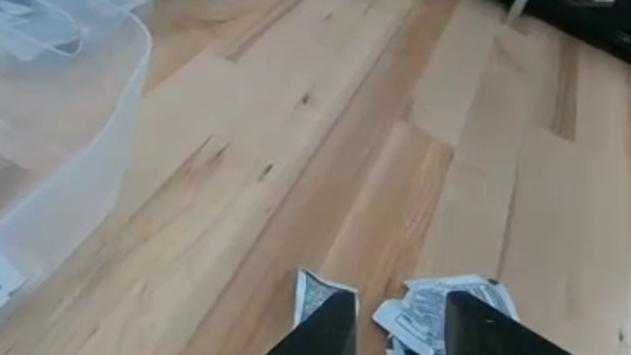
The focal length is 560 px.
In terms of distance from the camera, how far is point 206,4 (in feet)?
1.34

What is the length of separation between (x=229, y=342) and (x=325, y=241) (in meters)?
0.08

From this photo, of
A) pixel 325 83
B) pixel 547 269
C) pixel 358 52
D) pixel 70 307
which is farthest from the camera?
pixel 358 52

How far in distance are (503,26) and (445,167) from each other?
25.5 cm

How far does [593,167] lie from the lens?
40.5 centimetres

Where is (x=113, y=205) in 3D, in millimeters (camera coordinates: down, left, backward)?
(13, 90, -258)

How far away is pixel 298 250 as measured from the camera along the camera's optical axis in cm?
26.8

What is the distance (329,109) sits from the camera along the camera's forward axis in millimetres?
360

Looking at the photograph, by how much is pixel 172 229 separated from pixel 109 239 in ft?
0.09

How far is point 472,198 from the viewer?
1.103 feet

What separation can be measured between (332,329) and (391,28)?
41.2 centimetres

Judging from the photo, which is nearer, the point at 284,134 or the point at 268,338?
the point at 268,338

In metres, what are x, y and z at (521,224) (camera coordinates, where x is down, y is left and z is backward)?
(0.028, -0.125, -0.331)

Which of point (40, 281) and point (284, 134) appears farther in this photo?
point (284, 134)

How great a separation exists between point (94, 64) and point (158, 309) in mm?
164

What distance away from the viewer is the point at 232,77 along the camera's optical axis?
35.5 centimetres

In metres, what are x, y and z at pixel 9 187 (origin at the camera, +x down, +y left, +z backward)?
(0.005, 0.131, -0.248)

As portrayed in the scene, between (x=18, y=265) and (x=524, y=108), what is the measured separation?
1.199 ft

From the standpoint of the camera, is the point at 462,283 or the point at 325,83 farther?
the point at 325,83

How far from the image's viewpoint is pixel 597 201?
1.222 ft

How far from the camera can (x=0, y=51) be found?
311 mm

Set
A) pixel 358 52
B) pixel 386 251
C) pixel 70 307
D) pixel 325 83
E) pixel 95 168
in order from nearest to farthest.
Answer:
1. pixel 70 307
2. pixel 95 168
3. pixel 386 251
4. pixel 325 83
5. pixel 358 52

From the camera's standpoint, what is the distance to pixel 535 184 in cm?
36.6
